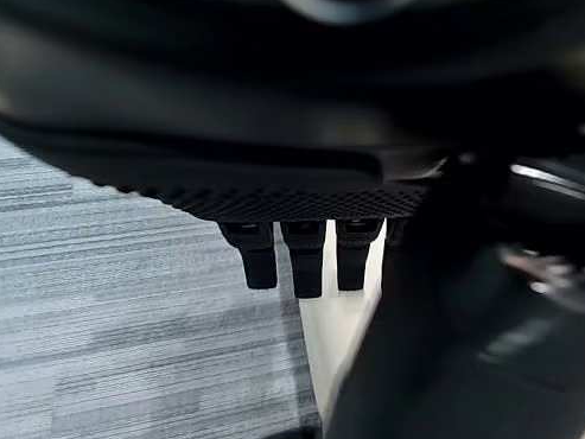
Judging by eye, point (70,261) is 740 mm from the camera.
Judging by eye, point (76,234) is 761 mm from the camera.
Judging by eye, point (178,382) is 655 mm from the camera.
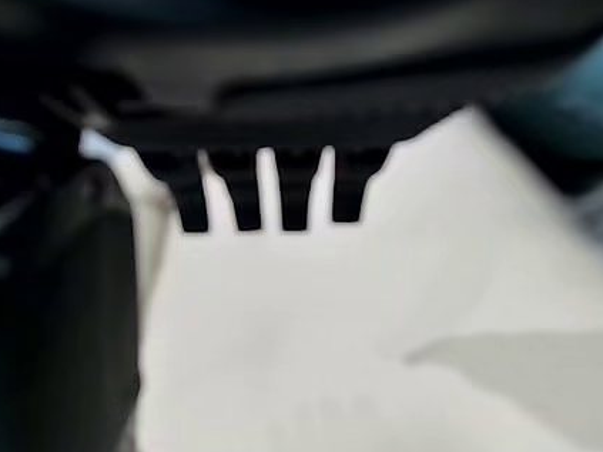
Judging by eye, point (134,334) is 89 mm from the camera.
Judging by eye, point (341,167) is 110 mm from the camera.
Judging by eye, point (570,358) is 251 mm from the camera.
